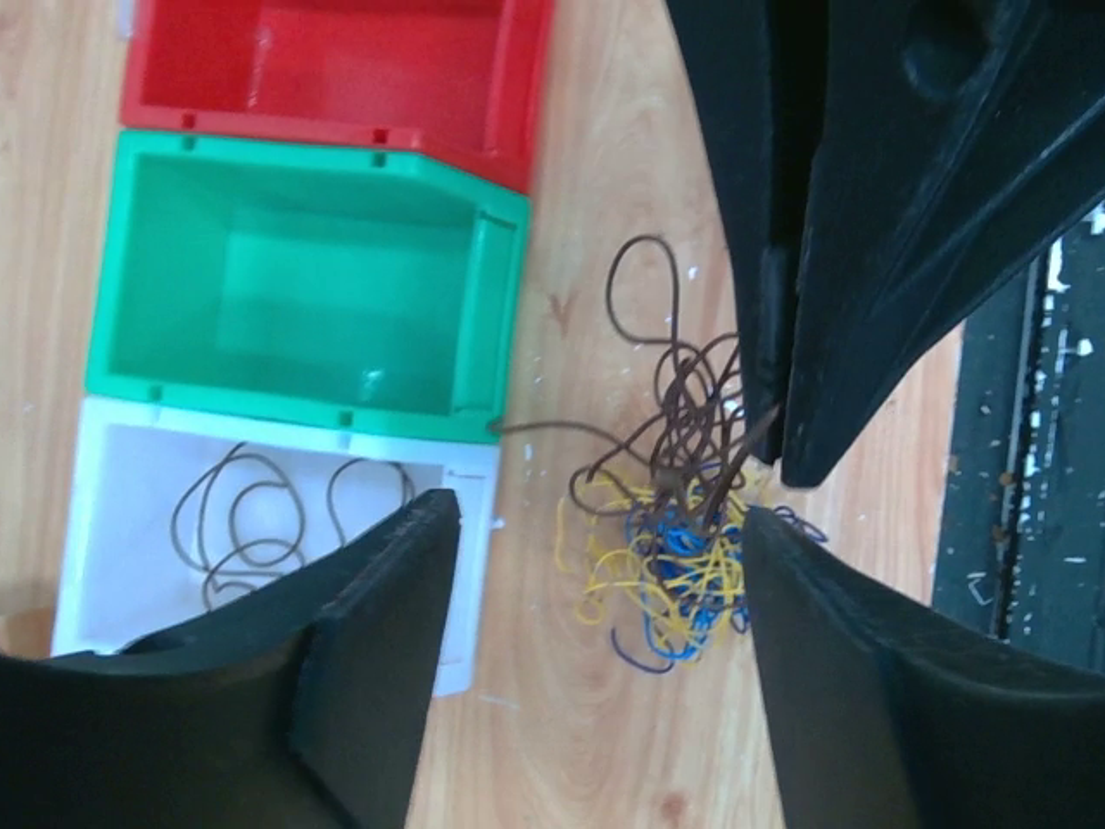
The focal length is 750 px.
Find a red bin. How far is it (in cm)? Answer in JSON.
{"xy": [358, 73], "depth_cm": 39.9}
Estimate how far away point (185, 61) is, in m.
0.355
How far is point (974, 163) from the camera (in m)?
0.096
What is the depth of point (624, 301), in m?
0.387
